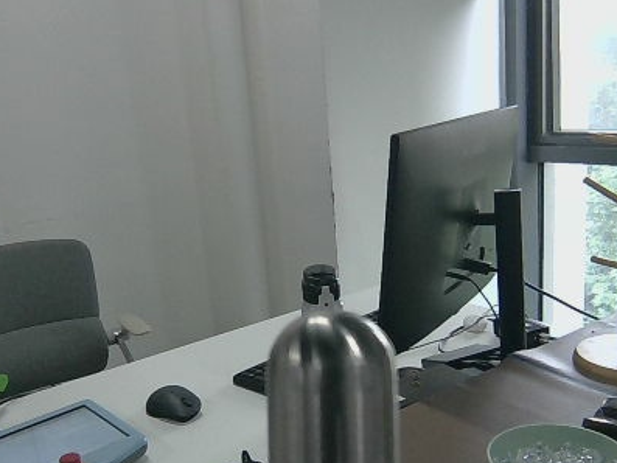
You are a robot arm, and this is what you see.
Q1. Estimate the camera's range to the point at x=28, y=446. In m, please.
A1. 1.066 m

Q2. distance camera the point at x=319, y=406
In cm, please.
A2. 11.0 cm

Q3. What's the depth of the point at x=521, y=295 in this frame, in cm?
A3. 115.0 cm

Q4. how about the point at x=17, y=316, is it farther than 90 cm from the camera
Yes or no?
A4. yes

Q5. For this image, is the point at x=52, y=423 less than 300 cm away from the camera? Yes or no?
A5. yes

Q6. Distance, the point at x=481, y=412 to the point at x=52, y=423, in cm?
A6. 67.6 cm

